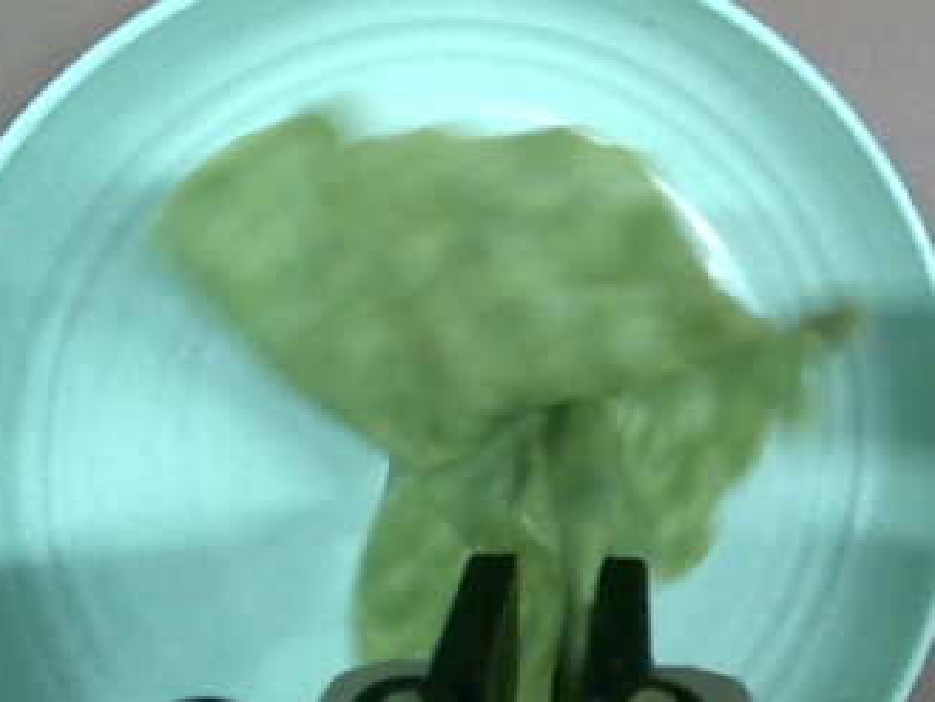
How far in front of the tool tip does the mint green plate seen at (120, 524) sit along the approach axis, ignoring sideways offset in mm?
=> ~37 millimeters.
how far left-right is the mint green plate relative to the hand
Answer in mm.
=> 82 millimeters to the left.
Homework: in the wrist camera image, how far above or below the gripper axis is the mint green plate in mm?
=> 7 millimeters up.
